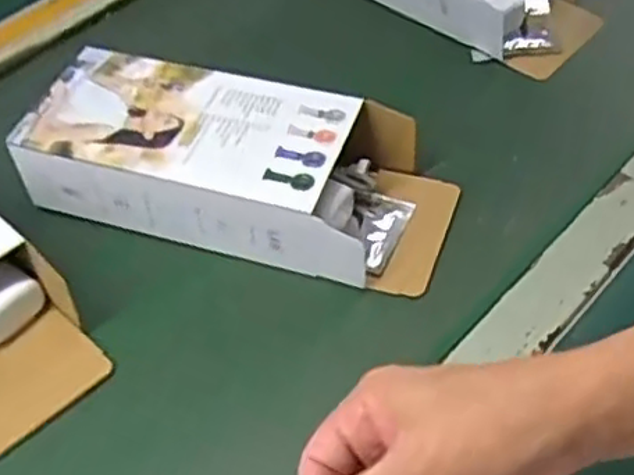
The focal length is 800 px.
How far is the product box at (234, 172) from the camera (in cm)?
49.7
